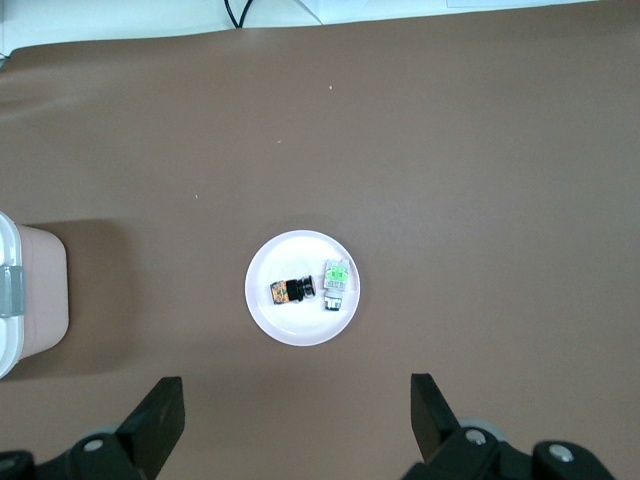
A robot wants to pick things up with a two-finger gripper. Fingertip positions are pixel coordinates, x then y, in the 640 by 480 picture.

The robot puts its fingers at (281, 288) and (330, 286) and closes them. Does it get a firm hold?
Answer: No

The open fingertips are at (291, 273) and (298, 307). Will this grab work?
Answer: Yes

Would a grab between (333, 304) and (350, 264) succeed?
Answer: No

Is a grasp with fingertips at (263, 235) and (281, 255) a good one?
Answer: Yes

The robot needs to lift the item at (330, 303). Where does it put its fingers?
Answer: [[322, 322], [333, 342]]

